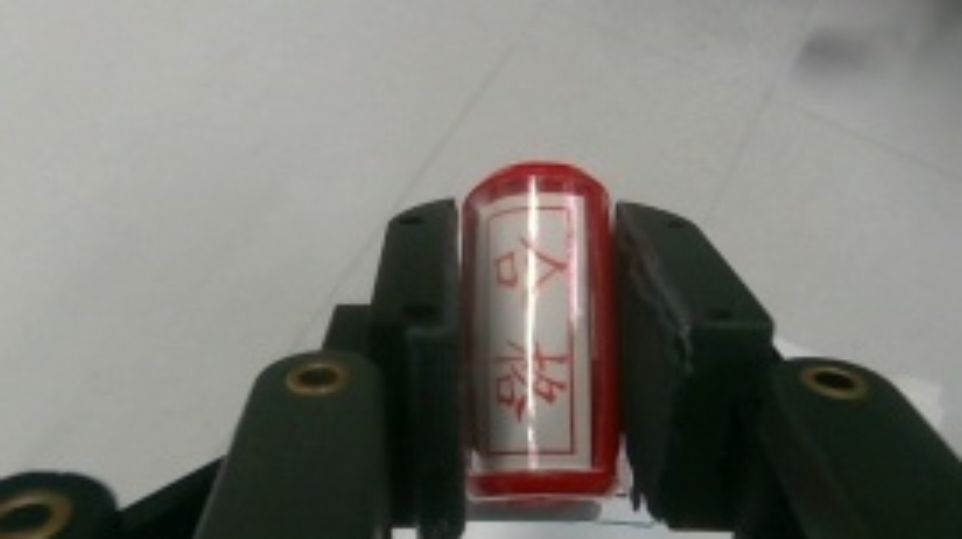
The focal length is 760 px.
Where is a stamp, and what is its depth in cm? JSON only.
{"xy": [536, 348], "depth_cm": 10.3}
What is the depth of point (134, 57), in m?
0.275
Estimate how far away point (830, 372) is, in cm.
8.1
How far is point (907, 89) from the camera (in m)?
0.286
